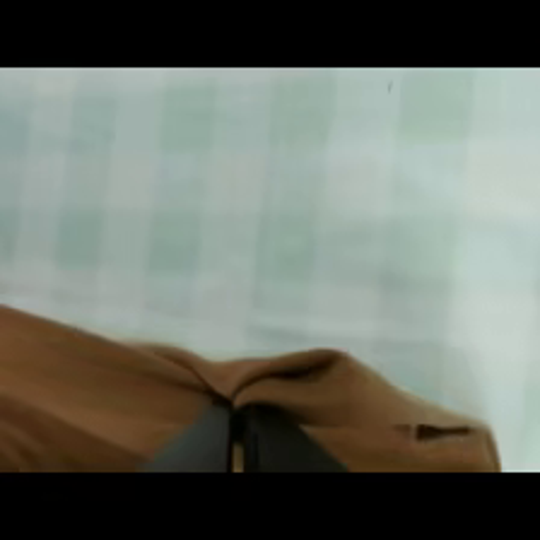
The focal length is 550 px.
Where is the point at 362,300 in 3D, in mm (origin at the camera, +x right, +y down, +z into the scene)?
(76, 0, 326)

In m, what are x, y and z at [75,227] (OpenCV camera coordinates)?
(-0.119, -0.054, 0.414)

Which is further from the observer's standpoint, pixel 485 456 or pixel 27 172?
pixel 27 172

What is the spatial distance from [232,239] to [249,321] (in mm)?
55

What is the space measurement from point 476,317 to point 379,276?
2.22 inches

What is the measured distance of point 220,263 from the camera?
14.34 inches

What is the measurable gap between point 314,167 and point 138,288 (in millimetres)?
146

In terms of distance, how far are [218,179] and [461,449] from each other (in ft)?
0.722

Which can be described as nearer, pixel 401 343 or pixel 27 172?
pixel 401 343

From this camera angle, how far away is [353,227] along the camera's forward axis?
33.0 cm

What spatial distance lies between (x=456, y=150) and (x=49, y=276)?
295mm

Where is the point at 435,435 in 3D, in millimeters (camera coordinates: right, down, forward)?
(110, 74, 303)

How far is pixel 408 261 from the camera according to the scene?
0.316 meters

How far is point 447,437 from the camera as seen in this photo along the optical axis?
301 mm

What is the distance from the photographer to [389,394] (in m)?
0.309

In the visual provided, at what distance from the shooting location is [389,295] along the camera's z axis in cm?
31.9

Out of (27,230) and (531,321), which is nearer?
(531,321)

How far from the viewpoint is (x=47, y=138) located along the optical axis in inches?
16.90

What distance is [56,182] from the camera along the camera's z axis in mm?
423

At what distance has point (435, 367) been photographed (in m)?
0.307

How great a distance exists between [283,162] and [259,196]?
0.085ft
